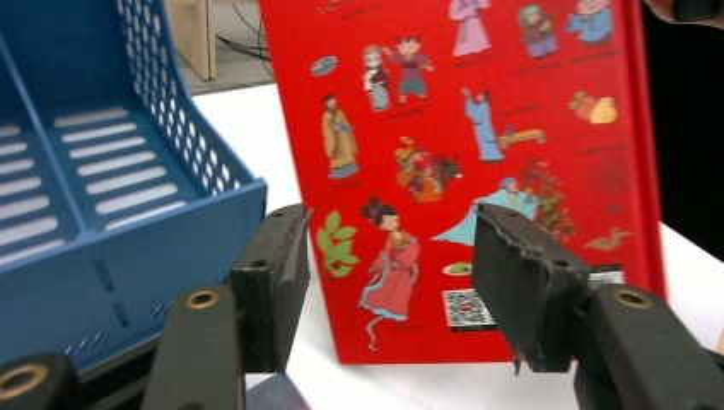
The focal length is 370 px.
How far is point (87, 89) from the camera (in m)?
0.34
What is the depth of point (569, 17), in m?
0.17
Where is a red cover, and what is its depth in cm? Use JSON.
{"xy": [463, 101], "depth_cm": 18.4}
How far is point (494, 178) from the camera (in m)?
0.19
